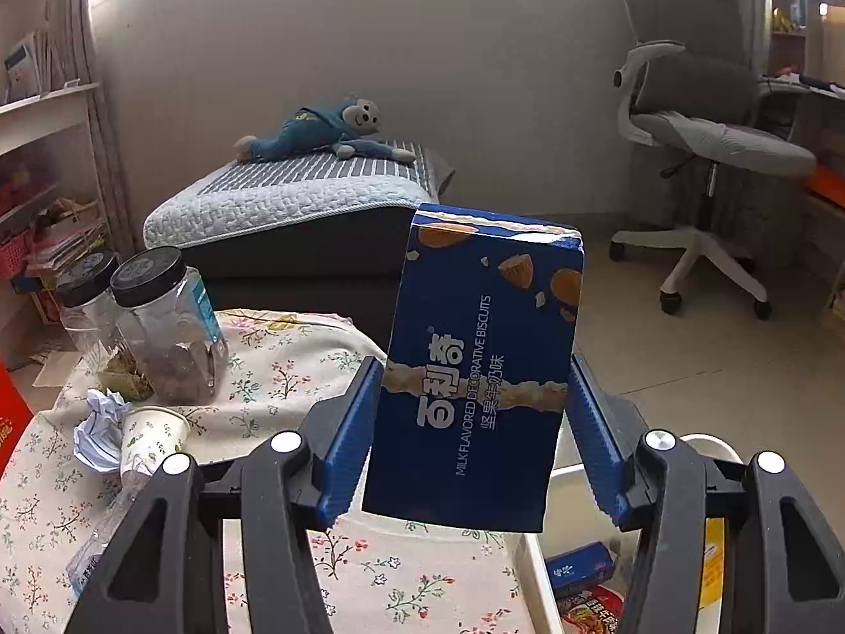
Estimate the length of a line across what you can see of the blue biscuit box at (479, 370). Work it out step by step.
Actual size ≈ 5.1 cm
Edge pixels: (388, 356), (567, 385)
Size in pixels = √((567 - 388)² + (385 - 356)²) = 181 px
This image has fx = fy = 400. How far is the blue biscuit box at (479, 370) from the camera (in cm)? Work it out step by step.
Distance from the camera = focal length × actual size / size in pixels = 400 × 5.1 / 181 = 11.3 cm
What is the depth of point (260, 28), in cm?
89.8
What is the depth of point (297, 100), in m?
1.033
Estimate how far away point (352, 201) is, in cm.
58.4
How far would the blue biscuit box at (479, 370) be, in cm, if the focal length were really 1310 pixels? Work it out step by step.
Distance from the camera = focal length × actual size / size in pixels = 1310 × 5.1 / 181 = 36.9 cm
